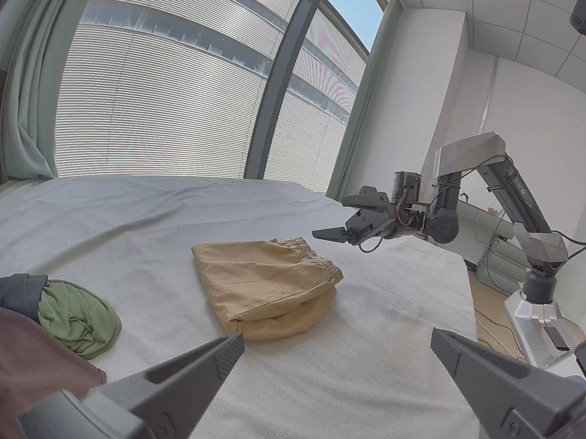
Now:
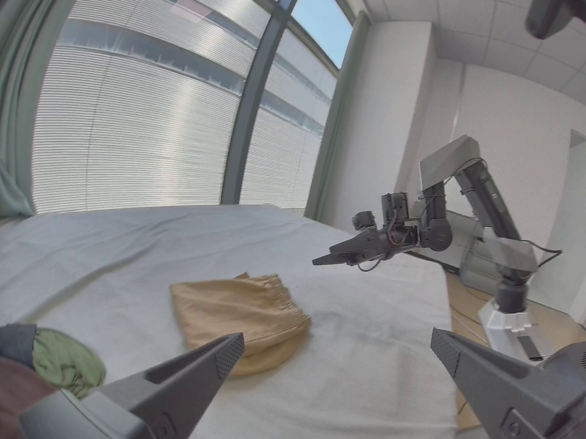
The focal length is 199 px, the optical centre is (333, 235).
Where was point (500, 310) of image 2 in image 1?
[528, 300]
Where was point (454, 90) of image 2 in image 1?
[483, 84]
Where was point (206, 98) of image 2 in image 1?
[229, 77]
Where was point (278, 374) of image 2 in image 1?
[308, 341]
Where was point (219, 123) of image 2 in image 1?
[247, 100]
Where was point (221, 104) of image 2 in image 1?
[246, 85]
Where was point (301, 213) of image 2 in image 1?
[323, 194]
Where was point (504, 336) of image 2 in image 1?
[531, 325]
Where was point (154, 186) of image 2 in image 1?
[179, 159]
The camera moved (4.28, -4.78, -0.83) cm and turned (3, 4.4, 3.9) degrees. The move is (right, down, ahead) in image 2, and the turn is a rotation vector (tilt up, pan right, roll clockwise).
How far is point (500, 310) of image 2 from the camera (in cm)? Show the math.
Match in image 1: (528, 300)
Lens distortion: too large to triangulate
Estimated depth: about 38.4 cm
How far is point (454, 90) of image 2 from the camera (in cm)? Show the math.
Match in image 1: (483, 84)
Lens distortion: too large to triangulate
Estimated depth: about 209.5 cm
